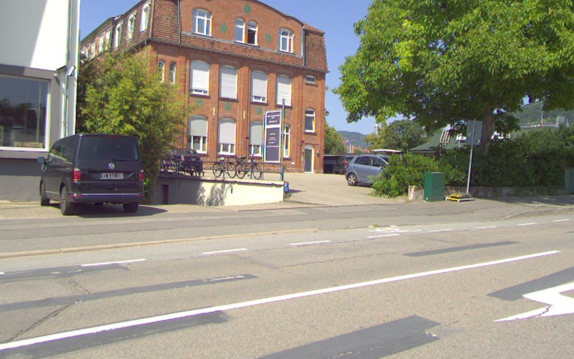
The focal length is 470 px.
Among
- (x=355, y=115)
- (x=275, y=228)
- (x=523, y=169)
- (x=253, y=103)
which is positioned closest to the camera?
(x=275, y=228)

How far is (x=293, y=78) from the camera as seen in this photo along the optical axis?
134 feet

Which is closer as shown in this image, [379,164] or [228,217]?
[228,217]

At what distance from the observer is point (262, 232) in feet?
35.4

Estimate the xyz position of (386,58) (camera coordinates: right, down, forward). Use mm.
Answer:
(4406, -5266, 21772)

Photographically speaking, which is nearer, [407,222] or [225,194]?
[407,222]

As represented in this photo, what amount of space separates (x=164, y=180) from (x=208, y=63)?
569 inches

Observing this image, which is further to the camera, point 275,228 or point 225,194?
point 225,194

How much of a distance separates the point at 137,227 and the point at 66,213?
2099 mm

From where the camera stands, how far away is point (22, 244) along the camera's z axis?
822cm

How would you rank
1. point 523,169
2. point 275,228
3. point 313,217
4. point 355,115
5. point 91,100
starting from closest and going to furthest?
point 275,228 → point 313,217 → point 91,100 → point 523,169 → point 355,115

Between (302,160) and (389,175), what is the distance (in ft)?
75.2

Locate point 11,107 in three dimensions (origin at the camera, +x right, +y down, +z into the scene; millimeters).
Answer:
(-12501, -3100, 20083)

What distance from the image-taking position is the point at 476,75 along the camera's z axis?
58.9 ft

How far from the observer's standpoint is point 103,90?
1607 cm

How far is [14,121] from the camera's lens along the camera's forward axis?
2012 cm

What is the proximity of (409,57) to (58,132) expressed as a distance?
15.2 metres

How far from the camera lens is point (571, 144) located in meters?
32.8

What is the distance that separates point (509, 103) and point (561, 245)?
14.9 m

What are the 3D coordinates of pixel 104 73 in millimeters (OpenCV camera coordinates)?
(-6498, -3625, 16096)

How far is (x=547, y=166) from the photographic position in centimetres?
2518

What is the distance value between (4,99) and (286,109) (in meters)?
24.4

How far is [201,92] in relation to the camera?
3568 centimetres
